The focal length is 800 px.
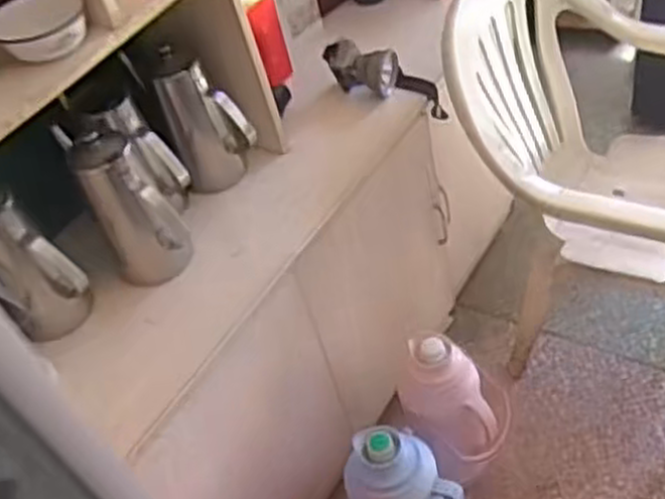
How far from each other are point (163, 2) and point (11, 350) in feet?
2.033

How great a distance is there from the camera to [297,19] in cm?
156.7

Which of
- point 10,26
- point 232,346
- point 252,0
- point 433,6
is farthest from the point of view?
point 433,6

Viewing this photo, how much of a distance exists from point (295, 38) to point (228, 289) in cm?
58.8

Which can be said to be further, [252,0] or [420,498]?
[252,0]

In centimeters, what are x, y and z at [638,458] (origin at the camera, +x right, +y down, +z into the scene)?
(57.7, 39.3, 142.4)

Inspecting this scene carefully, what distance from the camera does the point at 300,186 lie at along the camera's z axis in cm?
134.8

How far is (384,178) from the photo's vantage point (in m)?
1.381

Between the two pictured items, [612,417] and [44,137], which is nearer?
[44,137]

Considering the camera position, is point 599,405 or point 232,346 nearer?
point 232,346

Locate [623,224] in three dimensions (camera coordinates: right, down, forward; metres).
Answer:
(0.433, -0.039, 1.154)

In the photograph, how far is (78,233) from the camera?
1235 mm

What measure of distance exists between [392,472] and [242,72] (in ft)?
2.158

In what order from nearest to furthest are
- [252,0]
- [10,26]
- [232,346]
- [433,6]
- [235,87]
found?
[10,26] < [232,346] < [235,87] < [252,0] < [433,6]

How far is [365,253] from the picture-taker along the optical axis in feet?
4.505

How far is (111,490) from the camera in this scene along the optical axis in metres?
0.728

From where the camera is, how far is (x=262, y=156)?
4.585 ft

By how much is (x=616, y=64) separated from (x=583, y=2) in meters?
0.864

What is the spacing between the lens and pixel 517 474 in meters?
1.487

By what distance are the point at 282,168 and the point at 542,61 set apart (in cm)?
51.8

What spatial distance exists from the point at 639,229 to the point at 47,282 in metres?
0.838

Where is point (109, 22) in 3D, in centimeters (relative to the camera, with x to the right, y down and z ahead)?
(-26.6, -27.1, 104.2)

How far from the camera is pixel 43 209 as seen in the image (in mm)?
1195
